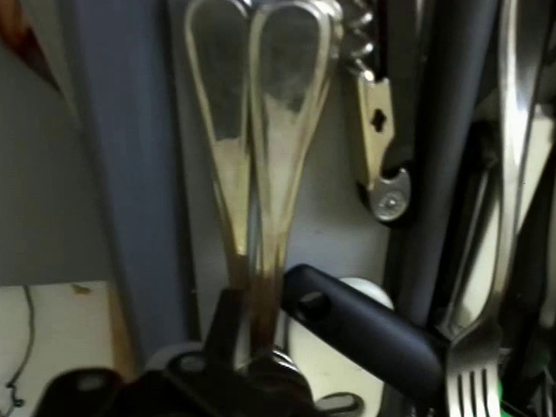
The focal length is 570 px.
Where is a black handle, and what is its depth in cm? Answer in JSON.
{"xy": [365, 324], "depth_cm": 22.7}
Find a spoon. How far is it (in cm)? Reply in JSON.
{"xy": [284, 68], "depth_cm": 17.8}
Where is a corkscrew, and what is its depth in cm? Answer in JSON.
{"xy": [377, 123], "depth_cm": 19.3}
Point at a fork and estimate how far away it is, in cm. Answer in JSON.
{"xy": [478, 371], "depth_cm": 24.0}
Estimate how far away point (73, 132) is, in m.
0.184
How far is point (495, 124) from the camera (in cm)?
20.5
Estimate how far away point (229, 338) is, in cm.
12.8
